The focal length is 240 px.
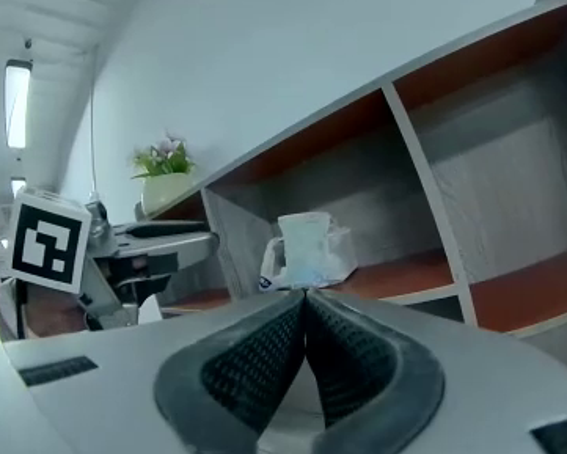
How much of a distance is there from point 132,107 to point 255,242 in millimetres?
859

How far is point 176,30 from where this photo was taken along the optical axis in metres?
0.594

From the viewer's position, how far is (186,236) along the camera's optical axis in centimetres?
24.3

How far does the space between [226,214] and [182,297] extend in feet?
1.102

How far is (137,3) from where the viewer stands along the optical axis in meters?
0.808

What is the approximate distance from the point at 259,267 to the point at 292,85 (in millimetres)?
339

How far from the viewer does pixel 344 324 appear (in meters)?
0.086

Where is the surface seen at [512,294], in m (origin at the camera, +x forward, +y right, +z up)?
(0.209, 0.261, -0.094)

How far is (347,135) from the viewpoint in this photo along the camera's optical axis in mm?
326

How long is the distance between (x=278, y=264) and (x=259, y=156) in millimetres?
163

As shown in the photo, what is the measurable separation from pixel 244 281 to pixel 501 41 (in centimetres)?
46.4

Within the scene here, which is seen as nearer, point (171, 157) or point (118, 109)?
point (171, 157)

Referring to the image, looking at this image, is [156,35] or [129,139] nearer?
[156,35]

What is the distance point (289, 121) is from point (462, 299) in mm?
377

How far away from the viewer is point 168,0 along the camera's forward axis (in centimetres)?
61.9

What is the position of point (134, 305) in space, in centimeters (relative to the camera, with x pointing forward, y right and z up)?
(21.4, -14.2, -7.9)

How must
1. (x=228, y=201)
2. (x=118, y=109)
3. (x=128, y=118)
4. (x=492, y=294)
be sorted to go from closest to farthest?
(x=492, y=294) < (x=228, y=201) < (x=128, y=118) < (x=118, y=109)

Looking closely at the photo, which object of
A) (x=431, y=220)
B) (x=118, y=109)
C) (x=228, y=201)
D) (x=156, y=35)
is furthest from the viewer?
(x=118, y=109)

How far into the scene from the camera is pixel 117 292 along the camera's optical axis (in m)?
0.201

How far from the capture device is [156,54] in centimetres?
68.2

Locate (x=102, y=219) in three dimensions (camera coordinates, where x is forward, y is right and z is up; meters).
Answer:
(0.210, -0.178, 0.001)

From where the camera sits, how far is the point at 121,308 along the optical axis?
199 mm

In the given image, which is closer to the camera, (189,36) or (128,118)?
(189,36)
